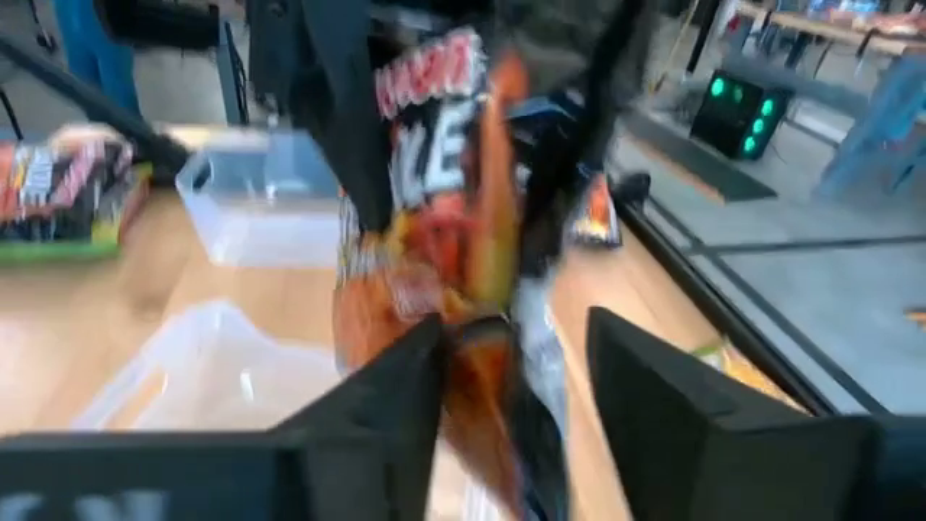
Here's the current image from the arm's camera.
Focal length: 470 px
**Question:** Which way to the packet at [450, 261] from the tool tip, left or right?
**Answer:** That's left.

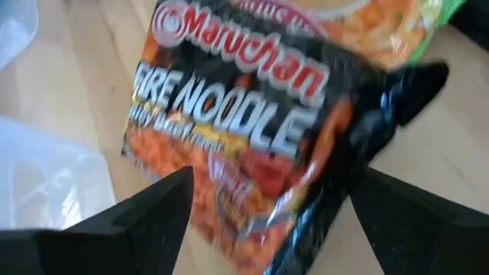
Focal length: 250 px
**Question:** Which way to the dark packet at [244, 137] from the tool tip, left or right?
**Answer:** That's left.

